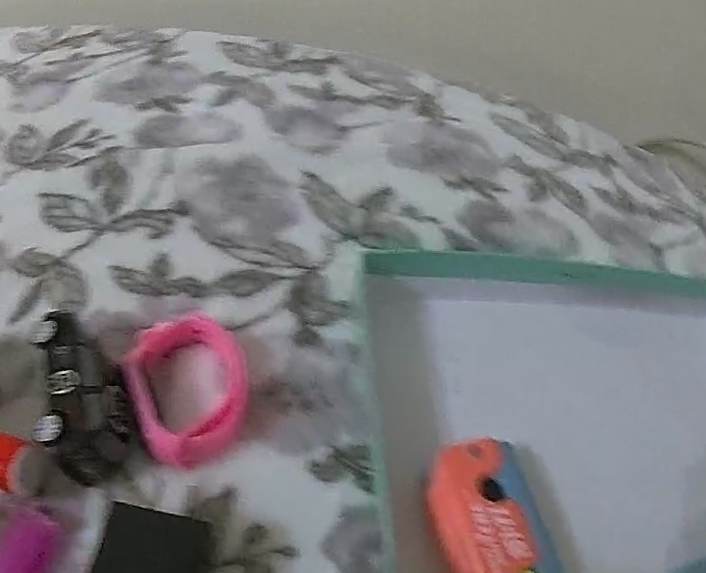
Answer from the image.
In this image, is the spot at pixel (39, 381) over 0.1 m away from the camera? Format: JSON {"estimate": true}
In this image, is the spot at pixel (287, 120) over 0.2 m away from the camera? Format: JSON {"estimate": true}
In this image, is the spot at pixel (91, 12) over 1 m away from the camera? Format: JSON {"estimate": false}
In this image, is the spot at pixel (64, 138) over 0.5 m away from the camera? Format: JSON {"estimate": false}
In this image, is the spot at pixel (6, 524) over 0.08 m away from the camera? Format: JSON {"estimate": true}
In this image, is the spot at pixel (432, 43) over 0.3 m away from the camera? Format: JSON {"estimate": true}
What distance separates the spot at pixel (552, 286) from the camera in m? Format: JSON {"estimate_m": 0.278}
